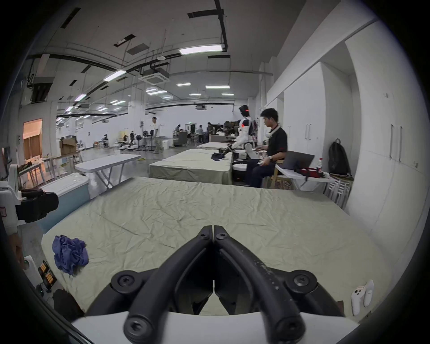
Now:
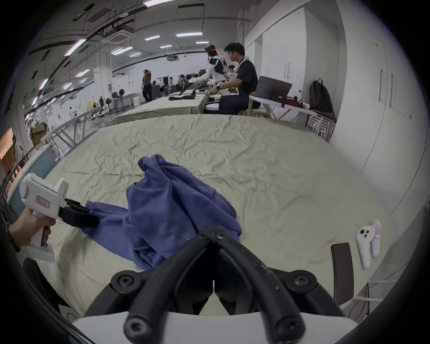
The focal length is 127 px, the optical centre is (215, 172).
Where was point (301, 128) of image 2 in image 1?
[320, 198]
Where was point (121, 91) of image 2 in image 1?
[152, 131]
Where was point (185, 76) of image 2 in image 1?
[210, 126]
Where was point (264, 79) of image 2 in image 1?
[290, 153]
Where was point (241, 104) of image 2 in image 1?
[268, 171]
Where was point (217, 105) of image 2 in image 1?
[244, 166]
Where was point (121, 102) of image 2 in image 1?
[150, 141]
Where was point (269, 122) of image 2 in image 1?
[293, 196]
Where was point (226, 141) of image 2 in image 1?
[261, 225]
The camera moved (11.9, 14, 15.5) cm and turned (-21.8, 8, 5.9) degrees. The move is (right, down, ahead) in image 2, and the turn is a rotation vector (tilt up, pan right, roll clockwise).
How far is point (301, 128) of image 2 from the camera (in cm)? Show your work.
Same point in image 1: (320, 198)
Lens distortion: too large to triangulate
Depth ≈ 85.7 cm
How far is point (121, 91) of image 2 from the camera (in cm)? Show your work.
Same point in image 1: (152, 131)
Lens distortion: too large to triangulate
Depth ≈ 417.5 cm
